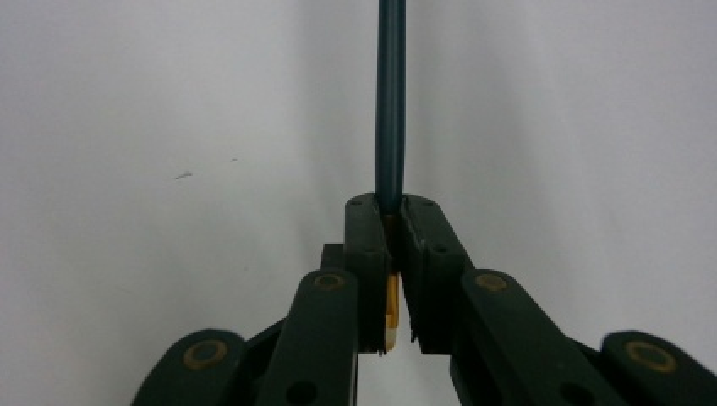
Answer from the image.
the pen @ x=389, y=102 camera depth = 79 millimeters
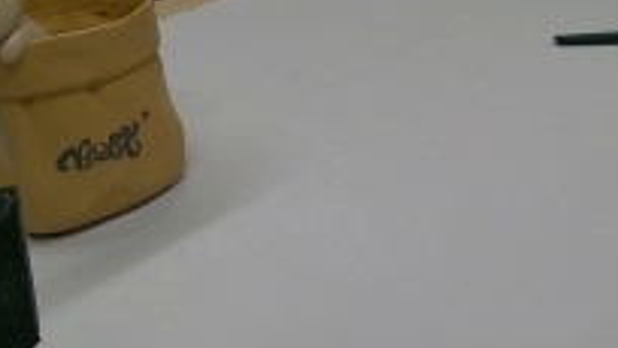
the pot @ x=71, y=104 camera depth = 236 millimeters
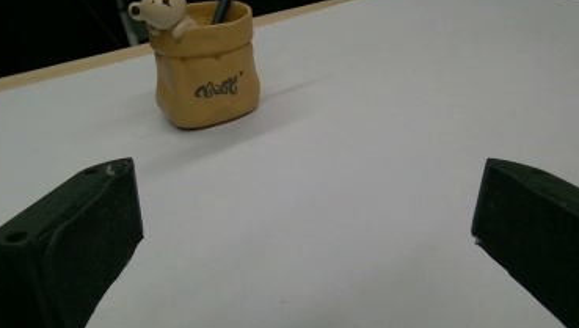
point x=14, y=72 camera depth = 1513 millimeters
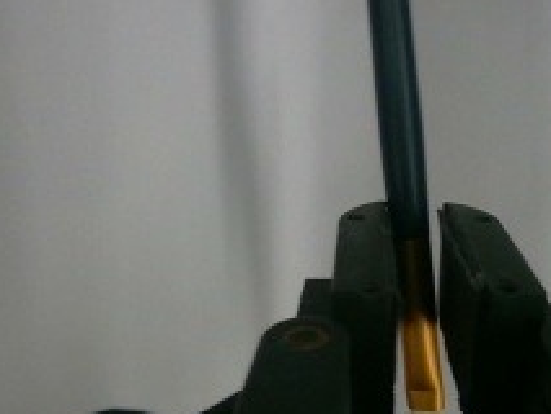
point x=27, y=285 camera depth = 155 millimeters
